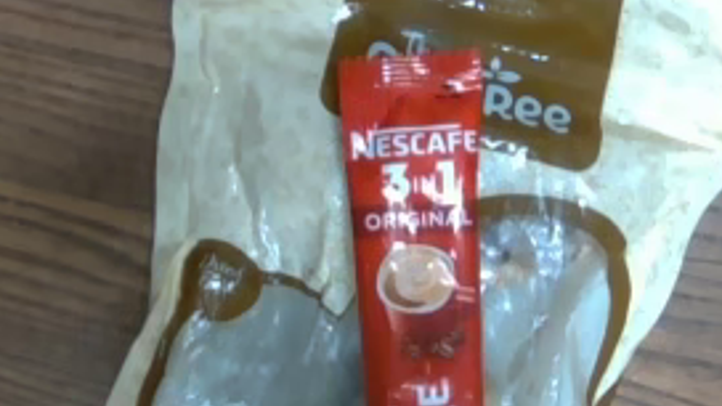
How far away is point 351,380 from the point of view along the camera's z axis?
218mm

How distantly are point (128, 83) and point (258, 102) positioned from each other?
1.75 inches

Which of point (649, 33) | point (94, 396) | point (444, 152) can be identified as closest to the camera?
point (444, 152)

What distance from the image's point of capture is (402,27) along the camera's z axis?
212mm

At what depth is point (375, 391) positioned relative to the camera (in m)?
0.209

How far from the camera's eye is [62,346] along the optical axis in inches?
9.63

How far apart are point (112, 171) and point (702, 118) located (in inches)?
6.19

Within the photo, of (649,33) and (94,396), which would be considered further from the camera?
(94,396)

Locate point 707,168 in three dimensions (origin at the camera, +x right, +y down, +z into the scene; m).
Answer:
(0.089, -0.009, 0.225)

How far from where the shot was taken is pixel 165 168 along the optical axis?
0.753 ft

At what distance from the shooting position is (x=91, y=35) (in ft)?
0.769

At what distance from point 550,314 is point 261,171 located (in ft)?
0.269

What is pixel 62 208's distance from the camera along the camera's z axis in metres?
0.240

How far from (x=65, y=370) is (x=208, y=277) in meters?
0.058

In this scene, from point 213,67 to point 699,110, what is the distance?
0.124 m

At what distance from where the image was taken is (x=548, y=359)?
0.223 m

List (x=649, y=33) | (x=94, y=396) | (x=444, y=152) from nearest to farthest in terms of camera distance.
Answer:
(x=444, y=152) < (x=649, y=33) < (x=94, y=396)

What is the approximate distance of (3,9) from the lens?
0.767ft

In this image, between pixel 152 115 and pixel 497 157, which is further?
pixel 152 115

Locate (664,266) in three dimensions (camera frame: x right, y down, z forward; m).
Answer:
(0.081, 0.017, 0.232)

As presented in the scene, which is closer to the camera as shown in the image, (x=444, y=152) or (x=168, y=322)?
(x=444, y=152)

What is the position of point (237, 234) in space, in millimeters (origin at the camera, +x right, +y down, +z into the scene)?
(-32, 8, 221)

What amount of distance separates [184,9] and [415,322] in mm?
99
